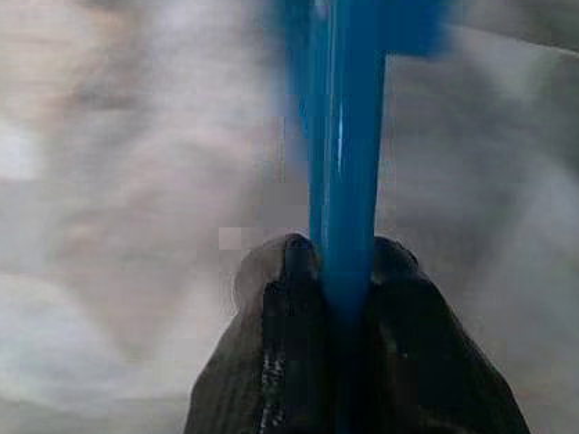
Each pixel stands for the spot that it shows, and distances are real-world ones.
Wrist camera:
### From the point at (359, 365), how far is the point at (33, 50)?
Estimated: 0.920 meters.

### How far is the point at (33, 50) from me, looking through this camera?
Looks like 0.858 meters.

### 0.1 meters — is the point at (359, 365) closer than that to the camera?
yes

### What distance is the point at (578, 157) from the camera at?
Roughly 0.813 meters.

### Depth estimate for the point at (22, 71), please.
Its depth is about 0.848 meters.

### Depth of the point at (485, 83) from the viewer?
0.836 meters.

